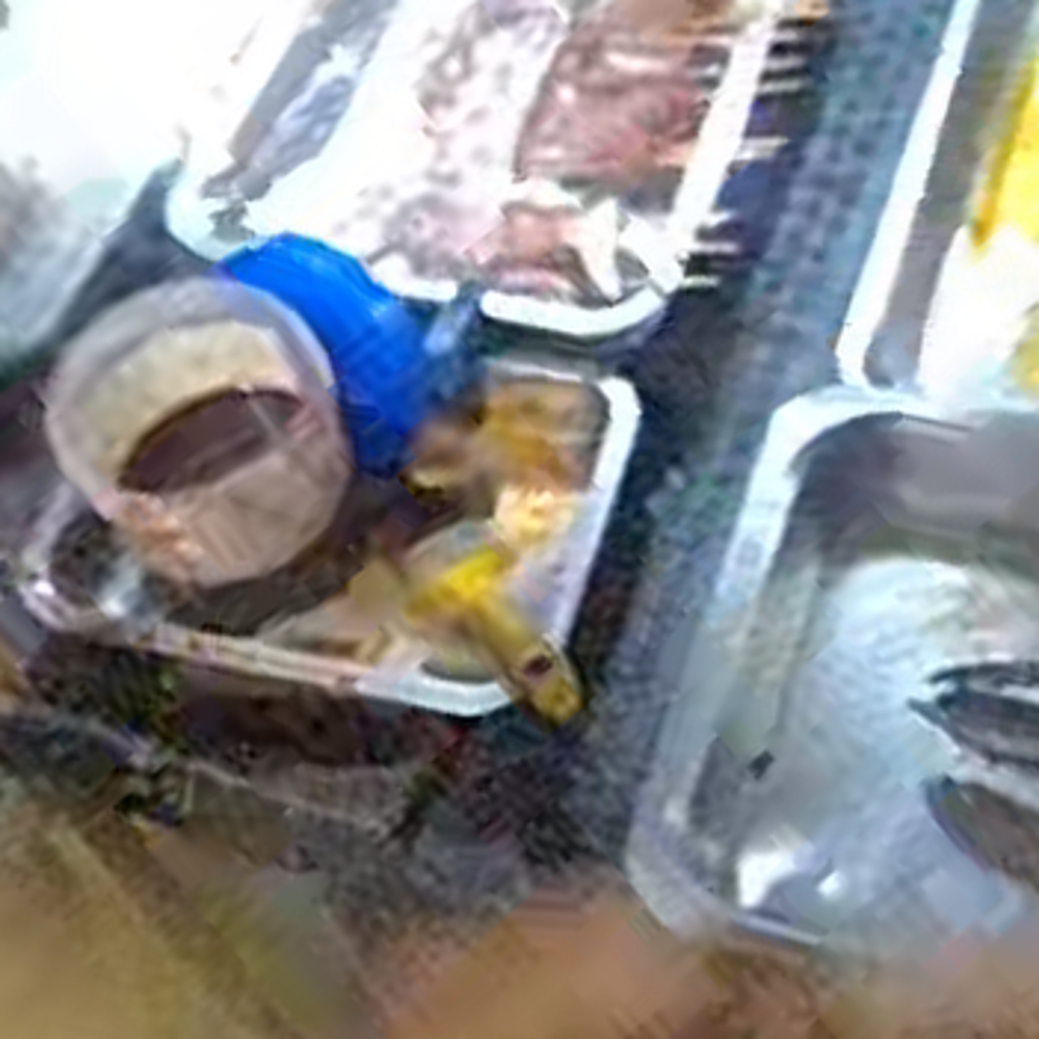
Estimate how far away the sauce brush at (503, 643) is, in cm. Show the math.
Edge pixels: (454, 545), (556, 726)
Physical size across the view ≈ 9.2 cm
Apparent size = sqrt((556 - 454)^2 + (726 - 545)^2) = 208 px
Focal length ≈ 2070 px
Distance from the camera = focal length * physical size / apparent size = 2070 * 9.2 / 208 = 91.6 cm
